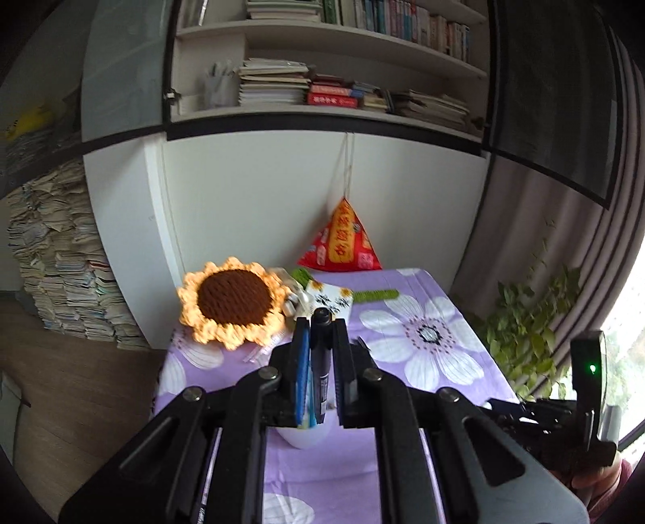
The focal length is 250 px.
Q1. Which has the lower depth value, pixel (271, 325) or pixel (442, 217)?
A1. pixel (271, 325)

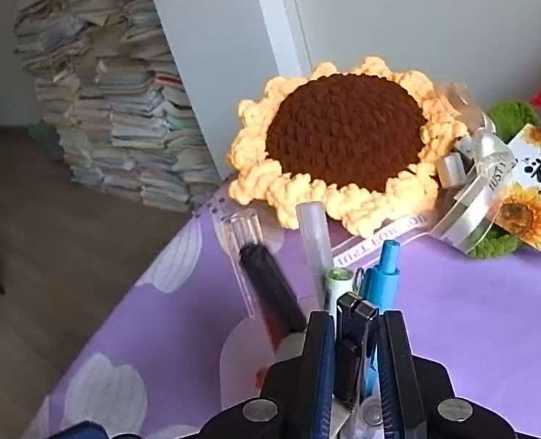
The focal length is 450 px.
Q2. Which has the lower depth value, pixel (420, 77) or pixel (364, 160)?
A2. pixel (364, 160)

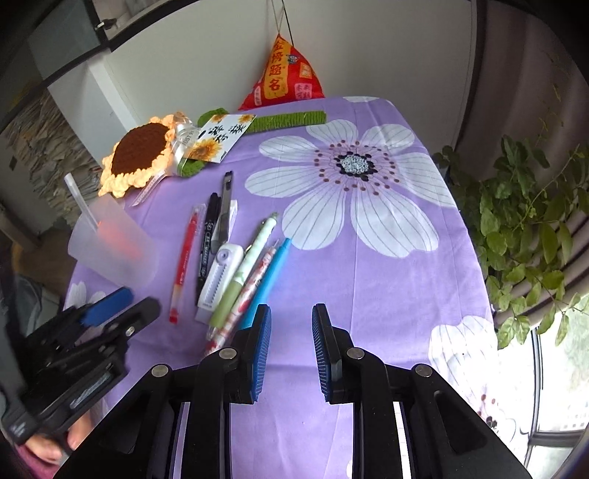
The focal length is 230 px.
Q3. Which has the lower depth value, pixel (436, 293) or pixel (253, 139)?
A3. pixel (436, 293)

